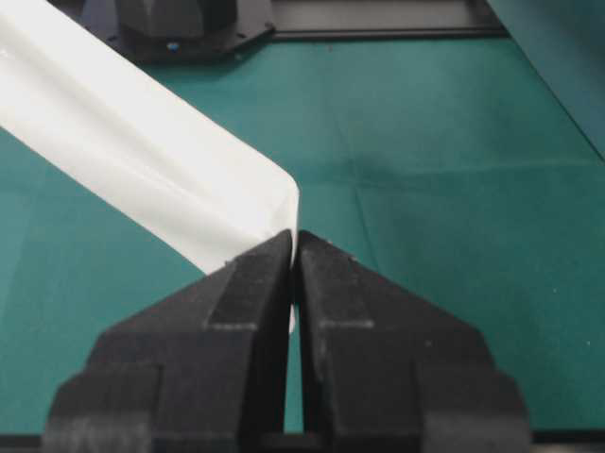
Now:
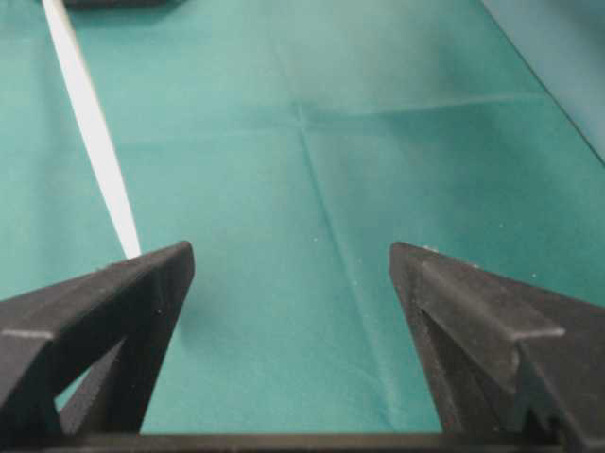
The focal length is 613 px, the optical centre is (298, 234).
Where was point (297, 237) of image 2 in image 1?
hidden
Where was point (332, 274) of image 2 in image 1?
hidden
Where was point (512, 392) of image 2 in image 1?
on the gripper
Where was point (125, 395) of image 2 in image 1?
on the gripper
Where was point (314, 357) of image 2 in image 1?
hidden
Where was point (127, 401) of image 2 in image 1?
on the gripper
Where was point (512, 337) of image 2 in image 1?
on the gripper
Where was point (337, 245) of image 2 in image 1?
hidden
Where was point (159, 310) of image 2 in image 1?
on the gripper
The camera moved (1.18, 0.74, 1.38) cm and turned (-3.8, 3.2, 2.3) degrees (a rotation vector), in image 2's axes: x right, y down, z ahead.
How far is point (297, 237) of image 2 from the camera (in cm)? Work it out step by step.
Same point in image 1: hidden, so can't triangulate
Depth by eye ≈ 35.9 cm
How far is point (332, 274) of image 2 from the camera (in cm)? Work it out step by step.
Same point in image 1: hidden, so can't triangulate
Depth by eye ≈ 34.5 cm
